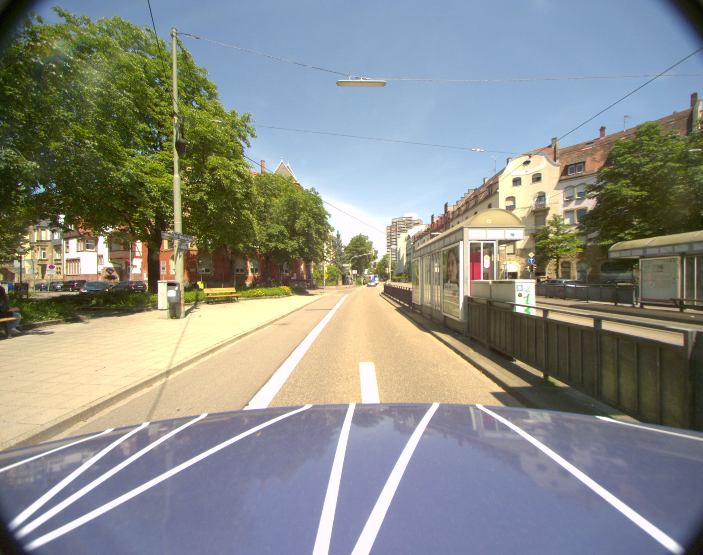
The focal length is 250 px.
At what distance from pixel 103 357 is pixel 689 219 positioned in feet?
92.3

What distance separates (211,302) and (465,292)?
13087mm

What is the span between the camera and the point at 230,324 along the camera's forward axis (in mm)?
8594

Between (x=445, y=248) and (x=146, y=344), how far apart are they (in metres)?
7.95

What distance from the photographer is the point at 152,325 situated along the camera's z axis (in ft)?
26.6

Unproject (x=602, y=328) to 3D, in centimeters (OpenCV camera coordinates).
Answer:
(777, 151, 769)

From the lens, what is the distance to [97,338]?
249 inches

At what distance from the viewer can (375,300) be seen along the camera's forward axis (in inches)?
715

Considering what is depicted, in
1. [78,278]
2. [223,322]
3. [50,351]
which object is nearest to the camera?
[50,351]

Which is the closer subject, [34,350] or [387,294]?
[34,350]

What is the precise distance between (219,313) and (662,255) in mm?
17221

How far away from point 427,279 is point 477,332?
3.70 metres

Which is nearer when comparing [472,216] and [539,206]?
[539,206]

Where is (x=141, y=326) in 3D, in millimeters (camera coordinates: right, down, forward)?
(-6797, 1484, 7937)

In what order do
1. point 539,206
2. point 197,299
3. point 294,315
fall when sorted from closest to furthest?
point 294,315 → point 197,299 → point 539,206

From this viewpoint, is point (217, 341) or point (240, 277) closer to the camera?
point (217, 341)

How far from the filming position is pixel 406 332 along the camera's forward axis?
7.41 metres

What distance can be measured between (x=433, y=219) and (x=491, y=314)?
246 feet

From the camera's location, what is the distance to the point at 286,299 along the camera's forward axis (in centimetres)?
1784

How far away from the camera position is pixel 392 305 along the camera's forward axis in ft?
46.3

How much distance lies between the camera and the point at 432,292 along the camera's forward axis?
800 centimetres

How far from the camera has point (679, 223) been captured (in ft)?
52.0

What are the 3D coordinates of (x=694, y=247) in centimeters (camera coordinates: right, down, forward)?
(1091, -105, 789)
